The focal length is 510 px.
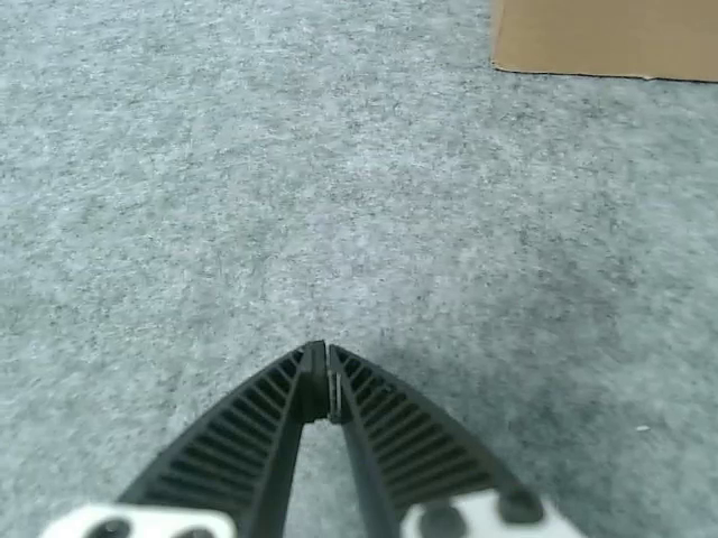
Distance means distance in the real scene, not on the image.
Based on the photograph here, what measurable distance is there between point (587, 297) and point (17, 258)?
21.2 cm

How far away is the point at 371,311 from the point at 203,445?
0.093m

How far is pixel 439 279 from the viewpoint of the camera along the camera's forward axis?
0.182m

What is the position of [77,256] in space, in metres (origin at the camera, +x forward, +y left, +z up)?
(0.194, 0.107, 0.005)

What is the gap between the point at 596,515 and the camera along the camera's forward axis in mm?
145

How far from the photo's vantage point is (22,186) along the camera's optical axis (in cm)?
21.2

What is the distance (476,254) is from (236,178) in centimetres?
10.1

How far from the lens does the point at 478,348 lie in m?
0.170

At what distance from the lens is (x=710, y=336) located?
0.551 feet

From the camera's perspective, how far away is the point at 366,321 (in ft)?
0.578

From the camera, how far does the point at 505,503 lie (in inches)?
2.96

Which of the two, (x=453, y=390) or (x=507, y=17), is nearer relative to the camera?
(x=453, y=390)

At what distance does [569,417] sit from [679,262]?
0.238 ft

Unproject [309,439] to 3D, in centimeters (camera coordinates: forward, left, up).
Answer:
(15.9, 1.5, -5.3)

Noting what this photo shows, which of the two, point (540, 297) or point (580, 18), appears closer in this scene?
point (540, 297)

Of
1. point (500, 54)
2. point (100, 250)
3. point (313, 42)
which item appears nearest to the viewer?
point (100, 250)

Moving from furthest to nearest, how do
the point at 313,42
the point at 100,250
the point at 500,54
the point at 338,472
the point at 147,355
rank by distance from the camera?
the point at 313,42
the point at 500,54
the point at 100,250
the point at 147,355
the point at 338,472

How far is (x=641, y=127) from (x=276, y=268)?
0.161 meters

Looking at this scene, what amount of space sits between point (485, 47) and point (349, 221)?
0.375 ft

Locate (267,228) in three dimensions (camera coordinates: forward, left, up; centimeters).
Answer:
(19.6, 3.5, 1.6)

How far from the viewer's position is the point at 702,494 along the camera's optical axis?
0.146 metres

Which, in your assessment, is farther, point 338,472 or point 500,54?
point 500,54

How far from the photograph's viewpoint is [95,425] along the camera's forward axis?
16.4cm
